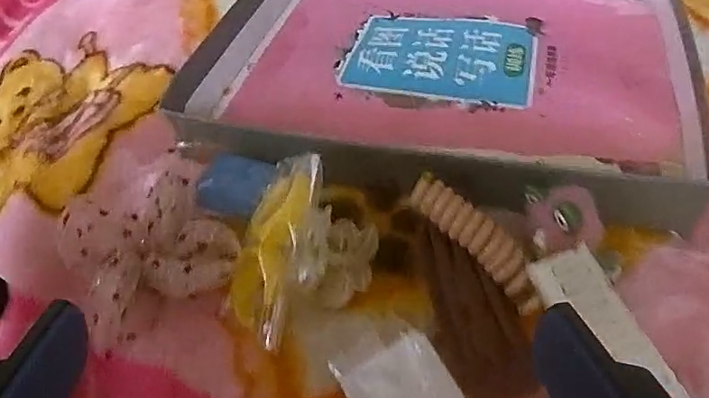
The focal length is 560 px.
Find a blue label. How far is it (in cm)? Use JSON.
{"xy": [468, 60], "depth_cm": 34.6}
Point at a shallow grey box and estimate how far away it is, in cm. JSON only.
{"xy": [629, 199], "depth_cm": 22.9}
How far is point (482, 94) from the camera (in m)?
0.327
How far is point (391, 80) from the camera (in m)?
0.349
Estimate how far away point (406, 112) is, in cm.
32.9
